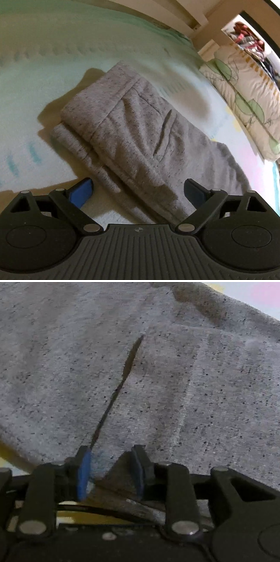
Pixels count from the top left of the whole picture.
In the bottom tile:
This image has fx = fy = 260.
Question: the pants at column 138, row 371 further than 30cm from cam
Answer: no

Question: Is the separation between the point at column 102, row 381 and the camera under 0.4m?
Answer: yes

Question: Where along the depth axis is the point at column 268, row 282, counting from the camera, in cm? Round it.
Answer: 26cm

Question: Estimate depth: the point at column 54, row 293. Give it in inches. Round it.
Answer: 8in

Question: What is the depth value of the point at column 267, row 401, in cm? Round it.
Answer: 14cm

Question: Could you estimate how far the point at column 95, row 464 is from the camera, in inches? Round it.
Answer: 5in

